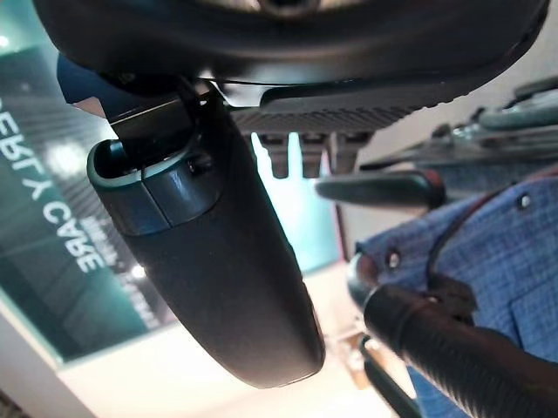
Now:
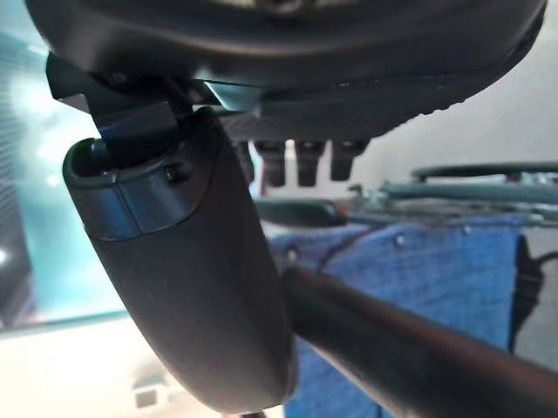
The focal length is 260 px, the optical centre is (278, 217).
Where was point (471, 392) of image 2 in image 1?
out of view
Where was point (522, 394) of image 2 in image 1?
out of view
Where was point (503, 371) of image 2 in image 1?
out of view
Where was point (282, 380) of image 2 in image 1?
on the gripper
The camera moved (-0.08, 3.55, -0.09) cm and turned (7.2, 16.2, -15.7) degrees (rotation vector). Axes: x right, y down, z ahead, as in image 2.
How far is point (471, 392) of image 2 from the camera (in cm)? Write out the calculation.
Match in image 1: out of view, so can't triangulate
Depth by eye ~ 6.7 cm
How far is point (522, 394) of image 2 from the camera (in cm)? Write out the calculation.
Match in image 1: out of view, so can't triangulate
Depth by eye ~ 6.4 cm
